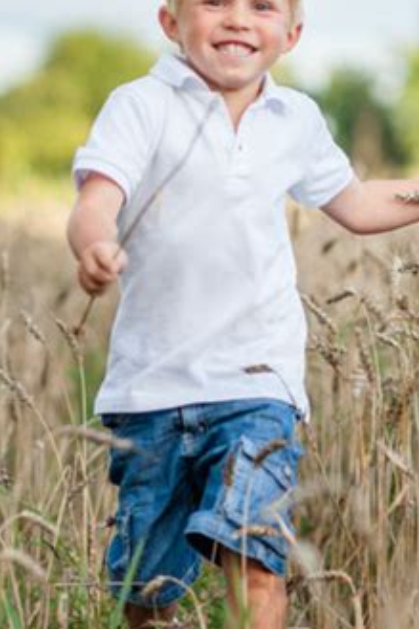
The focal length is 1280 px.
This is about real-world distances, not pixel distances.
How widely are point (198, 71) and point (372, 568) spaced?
1118mm

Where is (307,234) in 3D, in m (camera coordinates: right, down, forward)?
(0.42, -0.34, 5.44)

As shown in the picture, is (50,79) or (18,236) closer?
(18,236)

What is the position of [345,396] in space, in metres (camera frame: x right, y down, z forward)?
(0.33, 0.20, 3.11)

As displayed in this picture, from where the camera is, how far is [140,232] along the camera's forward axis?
8.29 ft

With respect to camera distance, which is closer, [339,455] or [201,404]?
[201,404]

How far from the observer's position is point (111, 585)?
2.67 metres

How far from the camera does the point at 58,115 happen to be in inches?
2356

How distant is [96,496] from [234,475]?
77 centimetres

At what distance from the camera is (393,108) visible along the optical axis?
46.7 m

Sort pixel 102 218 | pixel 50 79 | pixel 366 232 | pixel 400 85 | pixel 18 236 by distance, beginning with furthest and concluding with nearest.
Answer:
pixel 50 79, pixel 400 85, pixel 18 236, pixel 366 232, pixel 102 218

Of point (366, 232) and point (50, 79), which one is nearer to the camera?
point (366, 232)

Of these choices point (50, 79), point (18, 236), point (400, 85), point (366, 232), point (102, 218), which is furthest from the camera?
point (50, 79)

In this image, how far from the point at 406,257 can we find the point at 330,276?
0.69 metres

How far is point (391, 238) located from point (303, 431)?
140 centimetres

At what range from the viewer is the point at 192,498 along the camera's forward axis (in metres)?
2.61

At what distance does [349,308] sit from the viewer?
3.85 meters

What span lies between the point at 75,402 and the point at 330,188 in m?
2.03

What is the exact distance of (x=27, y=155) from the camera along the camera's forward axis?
5644 centimetres

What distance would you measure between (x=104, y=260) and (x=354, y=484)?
0.84m

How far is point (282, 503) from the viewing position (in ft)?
7.04

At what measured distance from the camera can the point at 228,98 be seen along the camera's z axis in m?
2.58

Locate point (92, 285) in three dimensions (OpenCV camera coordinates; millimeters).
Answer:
(-186, -46, 2054)
